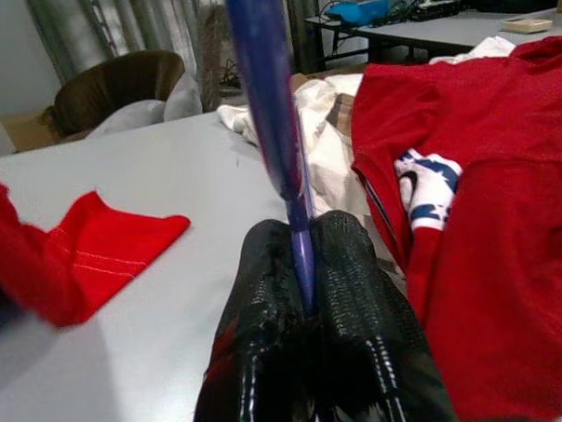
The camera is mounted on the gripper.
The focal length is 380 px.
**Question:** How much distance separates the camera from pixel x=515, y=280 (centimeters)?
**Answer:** The z-distance from the camera to pixel x=515, y=280 is 15 centimeters.

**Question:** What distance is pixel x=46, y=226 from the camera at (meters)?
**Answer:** From the viewpoint of this photo, pixel x=46, y=226 is 0.38 meters away.

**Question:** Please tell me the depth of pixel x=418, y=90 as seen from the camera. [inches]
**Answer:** Looking through the camera, pixel x=418, y=90 is about 13 inches away.

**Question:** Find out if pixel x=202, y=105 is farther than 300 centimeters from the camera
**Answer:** No

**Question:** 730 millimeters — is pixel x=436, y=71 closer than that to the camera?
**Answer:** Yes

